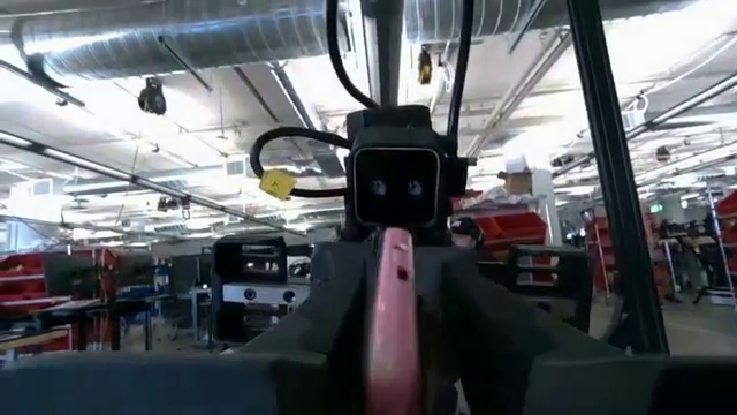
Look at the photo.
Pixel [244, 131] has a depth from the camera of 14.8 feet.
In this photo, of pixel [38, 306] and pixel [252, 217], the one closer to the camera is pixel [38, 306].
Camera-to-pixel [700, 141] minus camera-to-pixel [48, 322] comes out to 4.8 feet.
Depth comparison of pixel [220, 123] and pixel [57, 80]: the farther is pixel [220, 123].
